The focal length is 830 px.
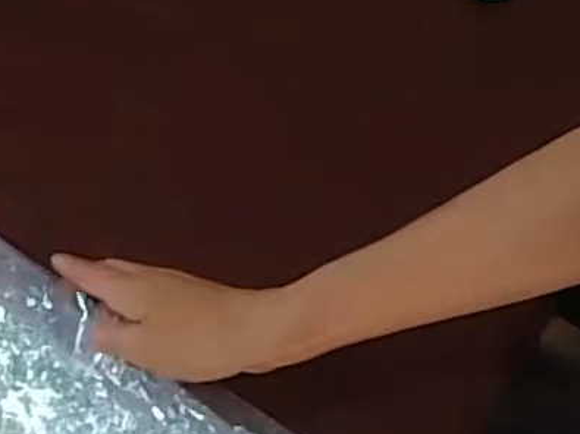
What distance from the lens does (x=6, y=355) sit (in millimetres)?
506

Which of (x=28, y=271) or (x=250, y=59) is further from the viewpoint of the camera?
(x=250, y=59)

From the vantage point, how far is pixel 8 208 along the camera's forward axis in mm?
567

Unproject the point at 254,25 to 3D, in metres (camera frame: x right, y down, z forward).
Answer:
(-0.030, -0.162, 0.686)

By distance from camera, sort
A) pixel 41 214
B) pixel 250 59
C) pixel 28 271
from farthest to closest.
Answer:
pixel 250 59, pixel 41 214, pixel 28 271

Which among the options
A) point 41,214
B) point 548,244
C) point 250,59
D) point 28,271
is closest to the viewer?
point 548,244

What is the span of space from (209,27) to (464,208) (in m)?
0.340

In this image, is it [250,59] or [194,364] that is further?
[250,59]

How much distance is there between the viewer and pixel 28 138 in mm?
581

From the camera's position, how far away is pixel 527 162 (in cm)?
40.1

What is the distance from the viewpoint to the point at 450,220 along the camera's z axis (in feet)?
1.350

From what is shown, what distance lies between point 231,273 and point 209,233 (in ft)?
0.106

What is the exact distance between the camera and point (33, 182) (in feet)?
1.889

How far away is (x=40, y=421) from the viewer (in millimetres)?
496

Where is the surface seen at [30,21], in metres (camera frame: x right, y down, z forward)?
(-0.203, -0.153, 0.636)

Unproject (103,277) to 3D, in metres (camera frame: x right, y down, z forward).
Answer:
(-0.107, 0.034, 0.480)

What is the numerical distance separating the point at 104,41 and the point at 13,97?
93 mm

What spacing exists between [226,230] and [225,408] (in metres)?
0.146

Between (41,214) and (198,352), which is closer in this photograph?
(198,352)

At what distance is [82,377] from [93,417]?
2.4cm

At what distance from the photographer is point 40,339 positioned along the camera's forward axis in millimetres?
509

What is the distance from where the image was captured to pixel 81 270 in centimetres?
49.6

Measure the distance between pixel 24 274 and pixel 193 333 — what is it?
0.147 metres
